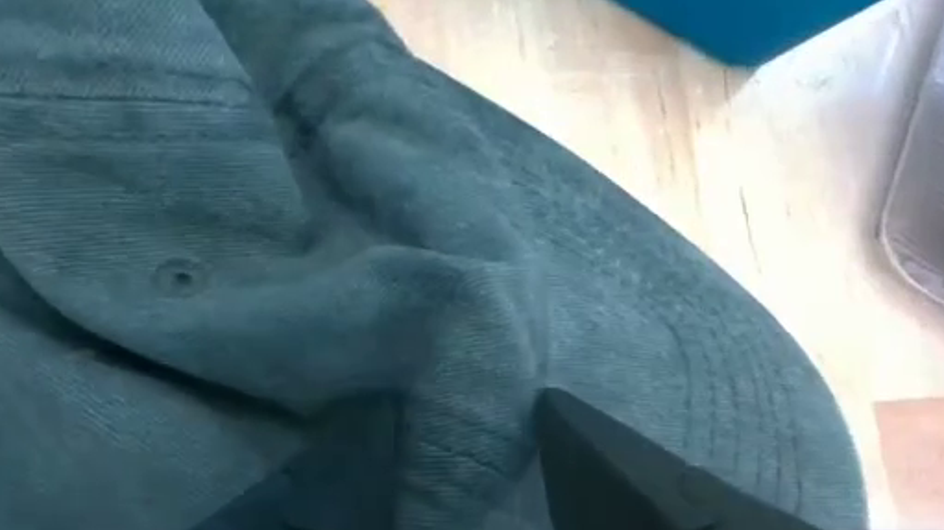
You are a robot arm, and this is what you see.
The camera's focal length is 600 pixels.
**On which side of the hat at [205, 228] do the gripper's jaws appear in the photo, left or right?**
Right.

**State whether the blue bin at [743, 17] lies to the right or left of the hat at [205, 228] as seen in the image.**
Right.

**To get the hat at [205, 228] onto the blue bin at [743, 17], is the required image direction down or up?**
Up.

